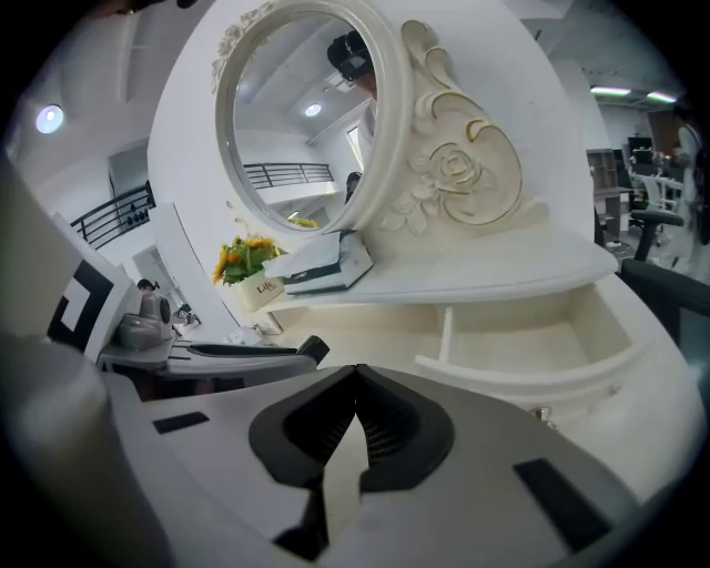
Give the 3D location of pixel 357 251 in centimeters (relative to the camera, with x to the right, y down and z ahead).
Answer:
(0.3, -4.9, 25.0)

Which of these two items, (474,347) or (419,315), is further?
(419,315)

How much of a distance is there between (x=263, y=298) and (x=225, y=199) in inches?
13.84

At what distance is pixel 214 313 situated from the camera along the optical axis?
1.229 meters

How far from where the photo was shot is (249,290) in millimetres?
357

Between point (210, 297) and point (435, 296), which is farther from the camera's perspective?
point (210, 297)

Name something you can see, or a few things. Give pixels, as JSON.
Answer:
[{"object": "open white drawer", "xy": [521, 375]}]

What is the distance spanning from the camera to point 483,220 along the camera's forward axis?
0.183m

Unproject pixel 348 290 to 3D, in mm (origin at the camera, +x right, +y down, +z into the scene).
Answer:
(-10, 9, 230)

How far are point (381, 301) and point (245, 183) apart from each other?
0.512 metres

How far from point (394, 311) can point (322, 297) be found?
136 mm

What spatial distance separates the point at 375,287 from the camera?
203 millimetres

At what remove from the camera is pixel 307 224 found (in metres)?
0.543

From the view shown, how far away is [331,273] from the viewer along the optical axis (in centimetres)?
22.6

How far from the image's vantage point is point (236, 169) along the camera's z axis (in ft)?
1.221

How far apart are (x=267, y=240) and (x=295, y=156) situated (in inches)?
194.51

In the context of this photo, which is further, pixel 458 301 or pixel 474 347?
pixel 474 347

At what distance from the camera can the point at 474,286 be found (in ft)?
0.399
